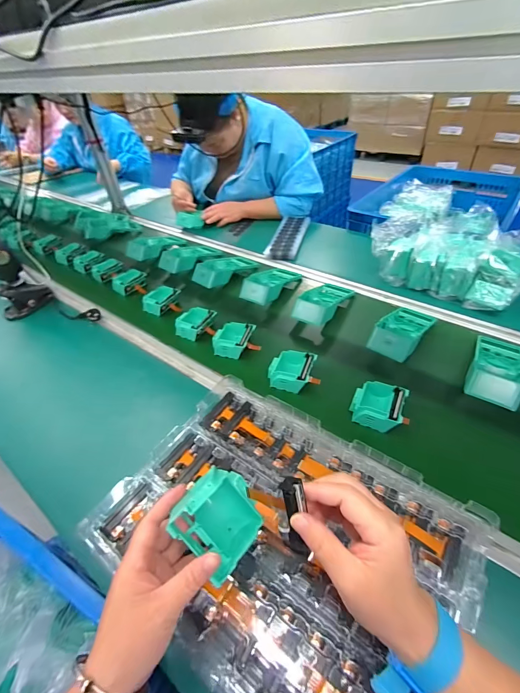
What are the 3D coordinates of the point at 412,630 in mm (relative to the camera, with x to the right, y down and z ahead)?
(105, 195, 213)

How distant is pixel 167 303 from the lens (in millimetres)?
817

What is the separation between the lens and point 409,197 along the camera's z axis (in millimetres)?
1363

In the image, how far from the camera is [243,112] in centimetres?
116.6

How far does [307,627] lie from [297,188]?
121.4cm

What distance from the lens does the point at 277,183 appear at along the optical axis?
3.962 ft

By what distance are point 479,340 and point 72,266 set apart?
1.16 metres

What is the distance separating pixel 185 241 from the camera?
3.789ft

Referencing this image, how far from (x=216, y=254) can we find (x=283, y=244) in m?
0.22

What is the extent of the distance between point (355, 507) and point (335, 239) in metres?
1.20

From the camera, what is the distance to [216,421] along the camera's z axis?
0.46 meters

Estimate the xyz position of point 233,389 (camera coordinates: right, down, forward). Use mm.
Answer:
(-40, 65, 494)

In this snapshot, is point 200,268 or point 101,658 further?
point 200,268

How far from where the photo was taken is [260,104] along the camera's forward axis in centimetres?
118.2

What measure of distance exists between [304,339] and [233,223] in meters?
0.71

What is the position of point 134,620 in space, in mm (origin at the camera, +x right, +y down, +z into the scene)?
(-96, 209, 242)

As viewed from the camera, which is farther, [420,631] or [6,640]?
[6,640]

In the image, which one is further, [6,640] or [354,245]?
[354,245]

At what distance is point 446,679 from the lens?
0.690ft

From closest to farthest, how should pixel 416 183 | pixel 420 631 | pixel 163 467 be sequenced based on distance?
pixel 420 631, pixel 163 467, pixel 416 183

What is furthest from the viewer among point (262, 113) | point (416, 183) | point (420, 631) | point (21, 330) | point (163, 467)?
point (416, 183)

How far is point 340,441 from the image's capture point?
1.380ft

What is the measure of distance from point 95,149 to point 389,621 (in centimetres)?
156.4
